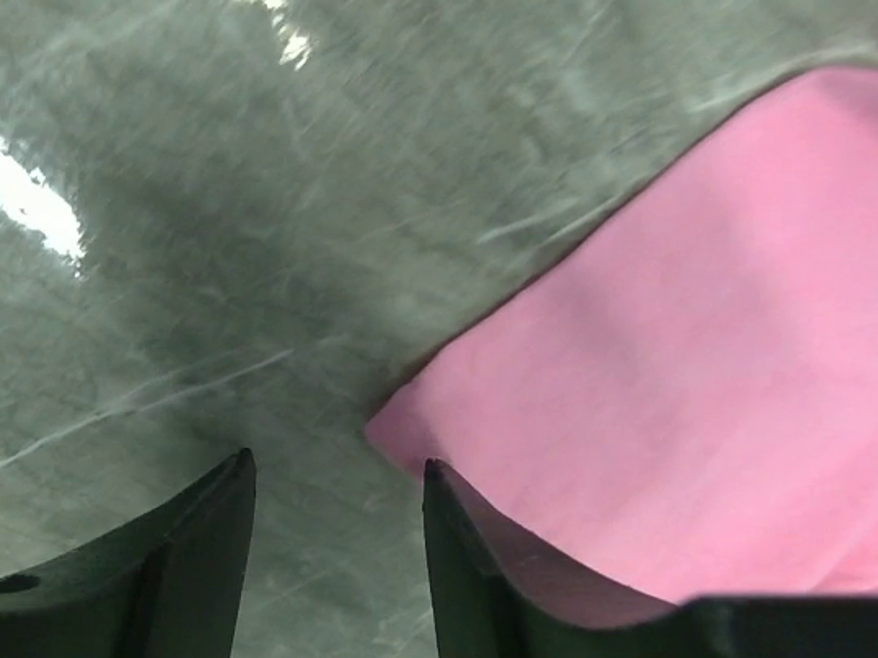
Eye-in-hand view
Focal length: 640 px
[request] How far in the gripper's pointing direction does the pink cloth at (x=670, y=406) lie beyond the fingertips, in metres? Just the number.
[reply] 0.029
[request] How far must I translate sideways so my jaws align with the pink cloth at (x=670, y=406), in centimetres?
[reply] right 9.1
